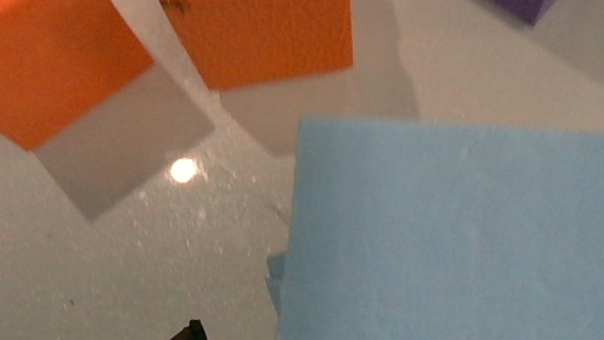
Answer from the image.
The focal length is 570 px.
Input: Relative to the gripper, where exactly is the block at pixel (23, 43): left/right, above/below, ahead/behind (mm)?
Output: Approximately 118 mm left, 22 mm up and 100 mm forward.
